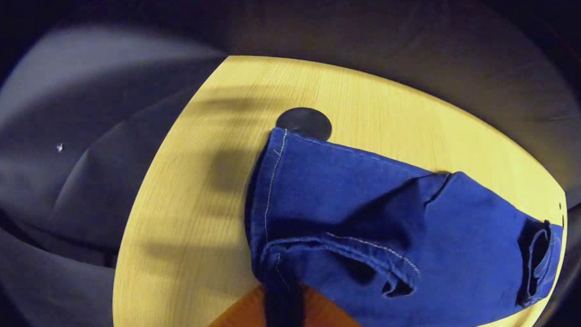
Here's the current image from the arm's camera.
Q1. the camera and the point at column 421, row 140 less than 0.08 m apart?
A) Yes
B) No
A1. B

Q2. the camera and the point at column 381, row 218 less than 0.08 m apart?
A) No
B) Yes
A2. A

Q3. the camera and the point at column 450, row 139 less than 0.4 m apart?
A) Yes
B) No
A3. A

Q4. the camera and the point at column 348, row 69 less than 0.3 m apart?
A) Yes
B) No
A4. A

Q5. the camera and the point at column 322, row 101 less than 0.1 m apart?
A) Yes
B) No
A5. B

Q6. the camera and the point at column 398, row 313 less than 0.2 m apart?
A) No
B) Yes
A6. B

